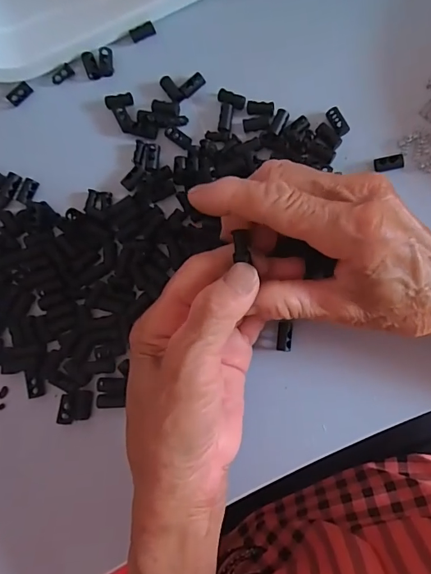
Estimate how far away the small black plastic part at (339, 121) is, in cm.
28.2
